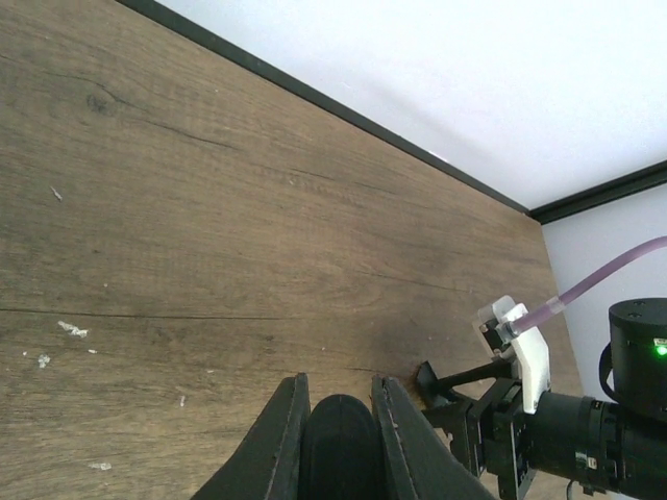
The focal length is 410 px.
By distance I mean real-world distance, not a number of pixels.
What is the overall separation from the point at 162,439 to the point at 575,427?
0.264 m

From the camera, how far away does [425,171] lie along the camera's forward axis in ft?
1.744

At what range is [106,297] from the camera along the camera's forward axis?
9.08 inches

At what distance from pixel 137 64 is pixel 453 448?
0.358 meters

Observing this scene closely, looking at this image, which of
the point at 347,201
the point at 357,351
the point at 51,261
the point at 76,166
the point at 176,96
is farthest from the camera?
the point at 347,201

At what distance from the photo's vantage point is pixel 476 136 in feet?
1.859

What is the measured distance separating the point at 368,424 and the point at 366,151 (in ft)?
1.326

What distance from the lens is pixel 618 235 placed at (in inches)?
28.10

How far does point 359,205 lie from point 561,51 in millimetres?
269

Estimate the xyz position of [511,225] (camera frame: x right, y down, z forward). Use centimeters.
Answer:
(28.6, -4.6, 67.1)

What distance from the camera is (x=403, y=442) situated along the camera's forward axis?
2.56 inches

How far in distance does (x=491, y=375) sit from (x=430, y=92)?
0.319 m

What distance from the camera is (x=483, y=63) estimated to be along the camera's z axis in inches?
17.08

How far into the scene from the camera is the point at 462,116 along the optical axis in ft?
1.707

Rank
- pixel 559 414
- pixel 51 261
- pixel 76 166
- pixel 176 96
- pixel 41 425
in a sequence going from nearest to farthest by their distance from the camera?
1. pixel 41 425
2. pixel 51 261
3. pixel 76 166
4. pixel 559 414
5. pixel 176 96

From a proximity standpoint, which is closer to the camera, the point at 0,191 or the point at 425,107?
the point at 0,191

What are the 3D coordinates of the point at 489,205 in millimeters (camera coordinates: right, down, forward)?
(236, -75, 635)

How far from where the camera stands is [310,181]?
1.232 ft

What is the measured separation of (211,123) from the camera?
319 millimetres

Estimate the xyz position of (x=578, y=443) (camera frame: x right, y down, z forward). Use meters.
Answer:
(0.160, 0.126, 0.267)

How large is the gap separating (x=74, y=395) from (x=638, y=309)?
331mm

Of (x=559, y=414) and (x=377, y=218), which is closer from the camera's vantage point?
(x=559, y=414)

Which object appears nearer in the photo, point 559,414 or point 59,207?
point 59,207
